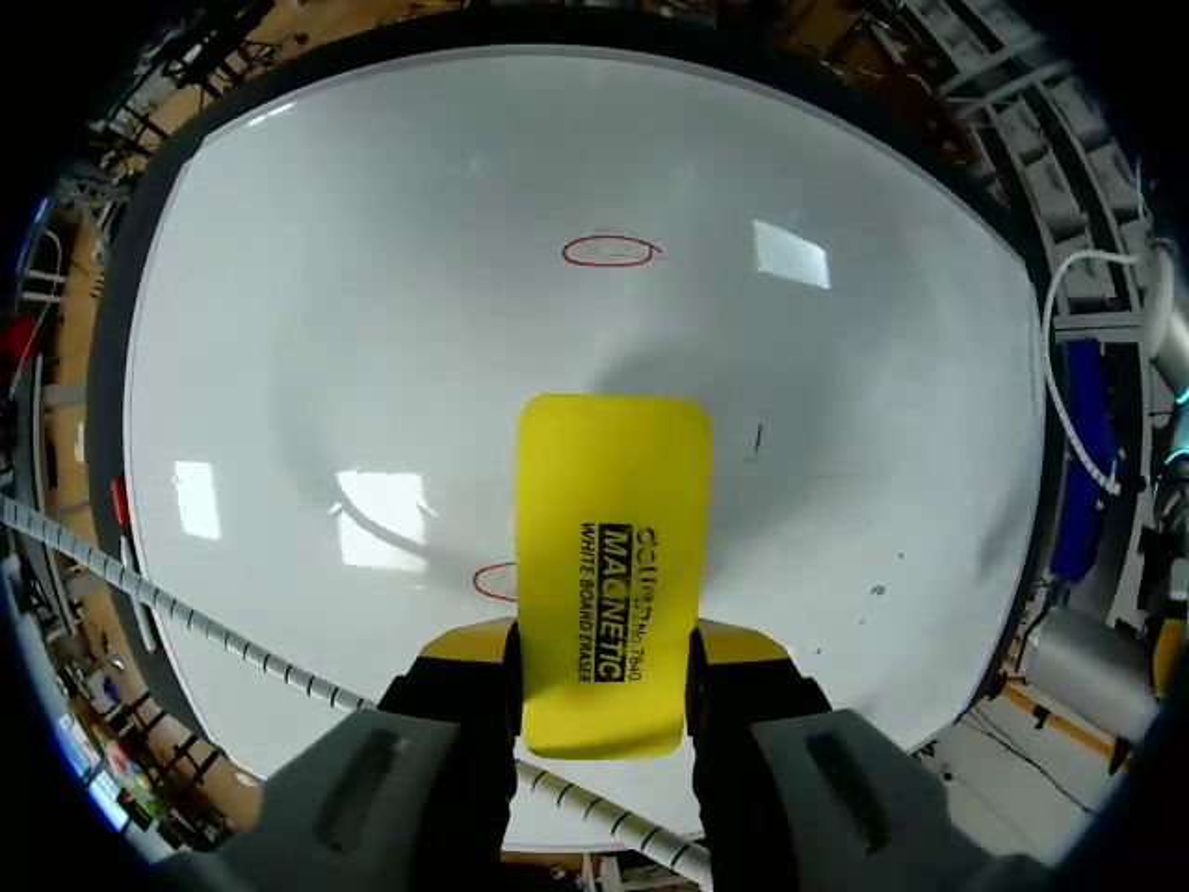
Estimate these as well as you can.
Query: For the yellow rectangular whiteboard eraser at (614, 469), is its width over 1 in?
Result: Yes.
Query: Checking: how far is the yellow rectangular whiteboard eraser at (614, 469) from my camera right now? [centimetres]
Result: ~9.1 cm.
